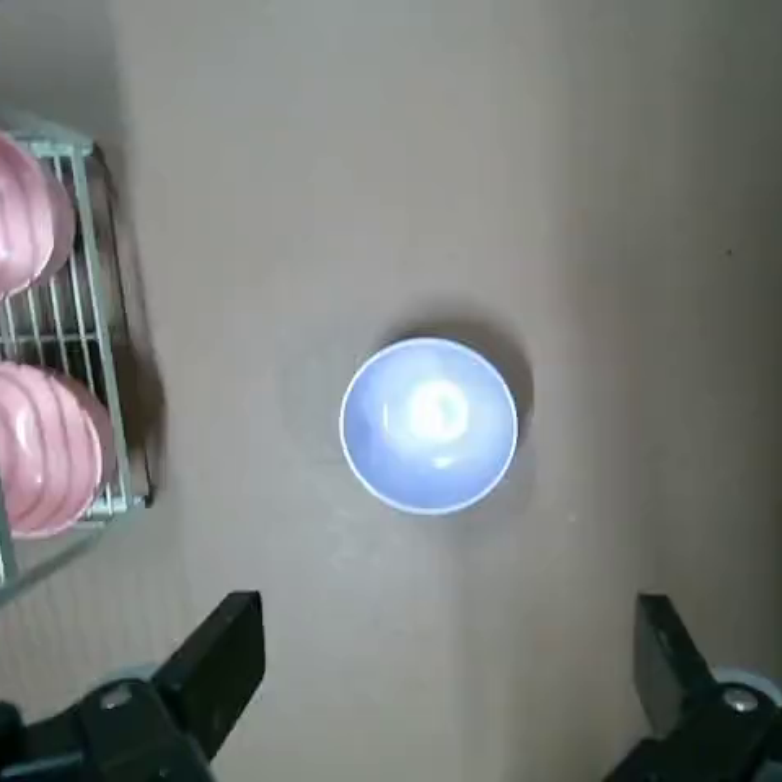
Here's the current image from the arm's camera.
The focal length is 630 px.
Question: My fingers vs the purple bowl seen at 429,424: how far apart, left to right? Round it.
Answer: 5 cm to the left

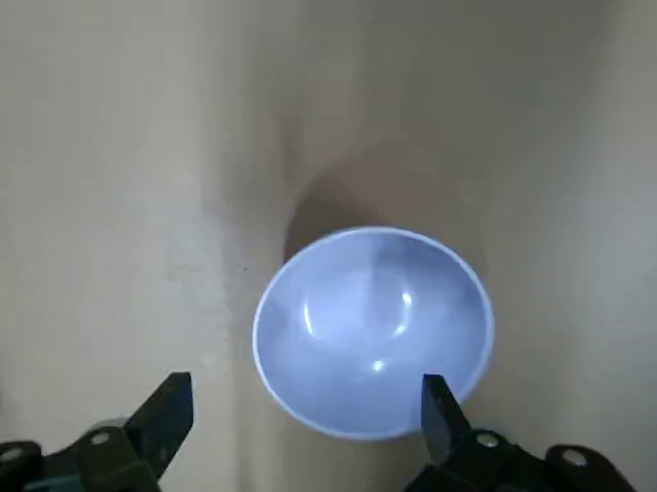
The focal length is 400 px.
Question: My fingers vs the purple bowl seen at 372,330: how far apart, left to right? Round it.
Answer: 4 cm to the right

